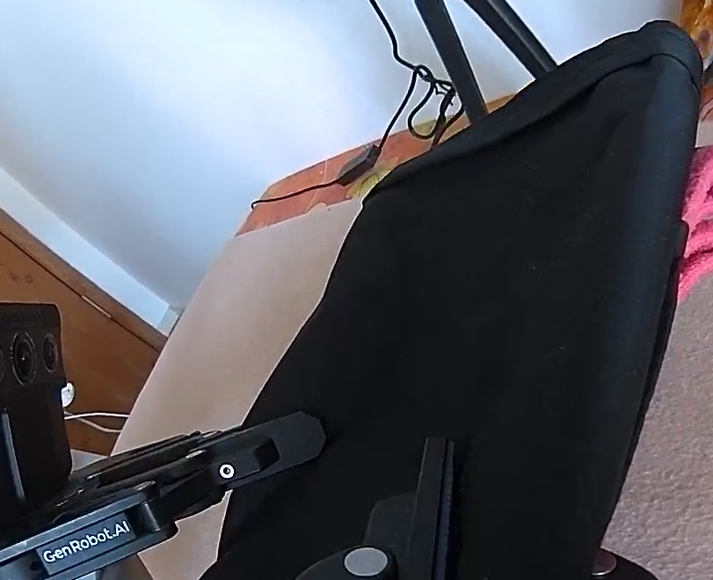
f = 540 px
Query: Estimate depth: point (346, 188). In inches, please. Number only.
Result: 21.4
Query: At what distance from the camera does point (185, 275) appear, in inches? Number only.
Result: 56.1
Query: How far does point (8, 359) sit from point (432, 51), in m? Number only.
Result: 0.386
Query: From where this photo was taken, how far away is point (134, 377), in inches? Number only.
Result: 65.4
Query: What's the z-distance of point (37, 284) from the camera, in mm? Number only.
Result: 1504
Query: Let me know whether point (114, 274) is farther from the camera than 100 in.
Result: no
